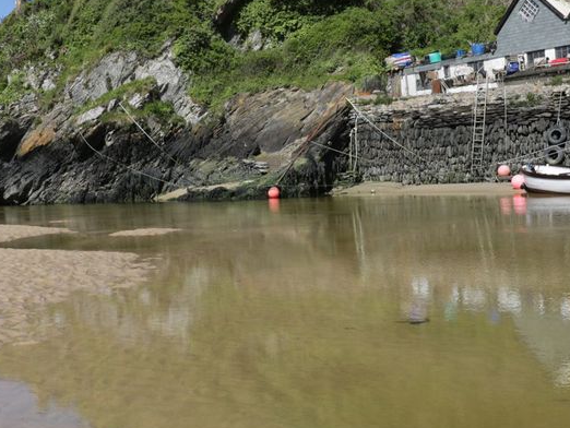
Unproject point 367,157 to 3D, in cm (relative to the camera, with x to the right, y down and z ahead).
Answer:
(454, -316, 4044)

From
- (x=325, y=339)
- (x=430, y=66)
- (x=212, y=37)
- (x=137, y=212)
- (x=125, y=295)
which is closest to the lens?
(x=325, y=339)

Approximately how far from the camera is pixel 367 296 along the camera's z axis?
1214cm

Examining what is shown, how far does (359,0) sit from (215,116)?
14.2 m

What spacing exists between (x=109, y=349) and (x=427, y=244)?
10.9 metres

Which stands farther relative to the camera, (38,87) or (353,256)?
(38,87)

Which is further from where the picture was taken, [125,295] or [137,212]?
[137,212]

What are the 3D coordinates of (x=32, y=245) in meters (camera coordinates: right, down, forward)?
(-7.36, 0.90, 20.76)

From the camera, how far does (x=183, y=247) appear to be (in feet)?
64.5

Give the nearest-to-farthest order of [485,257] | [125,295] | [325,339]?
1. [325,339]
2. [125,295]
3. [485,257]

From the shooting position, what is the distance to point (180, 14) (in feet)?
166

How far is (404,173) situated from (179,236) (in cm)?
1944

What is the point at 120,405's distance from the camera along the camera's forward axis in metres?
7.17

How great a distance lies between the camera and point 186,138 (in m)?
44.2

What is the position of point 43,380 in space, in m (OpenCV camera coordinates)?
(-2.66, 1.82, 7.95)

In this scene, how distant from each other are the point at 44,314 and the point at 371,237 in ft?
35.9

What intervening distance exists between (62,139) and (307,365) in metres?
41.1

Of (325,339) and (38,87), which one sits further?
(38,87)

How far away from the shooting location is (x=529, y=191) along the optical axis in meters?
31.6

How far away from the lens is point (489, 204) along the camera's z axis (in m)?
28.7

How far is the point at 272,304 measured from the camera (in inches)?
463

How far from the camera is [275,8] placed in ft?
163

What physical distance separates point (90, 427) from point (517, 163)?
106 ft
